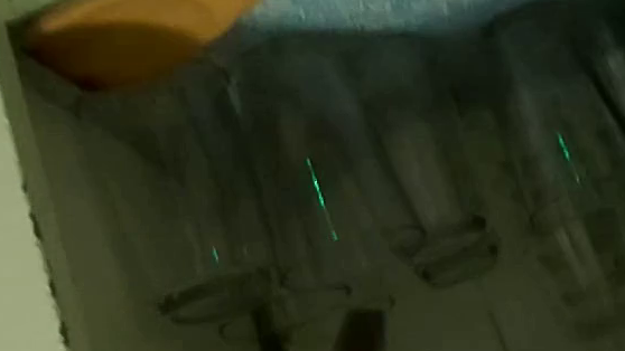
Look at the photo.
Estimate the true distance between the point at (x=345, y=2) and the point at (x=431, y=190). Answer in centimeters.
Roughly 11.8 cm in a straight line.
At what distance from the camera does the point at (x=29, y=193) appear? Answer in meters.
0.350 m or so.
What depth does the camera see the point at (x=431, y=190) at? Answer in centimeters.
Roughly 48.9 cm.
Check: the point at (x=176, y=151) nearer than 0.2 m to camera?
no
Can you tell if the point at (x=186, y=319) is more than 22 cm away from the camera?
yes
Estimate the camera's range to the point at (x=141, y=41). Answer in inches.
17.2 in or so.
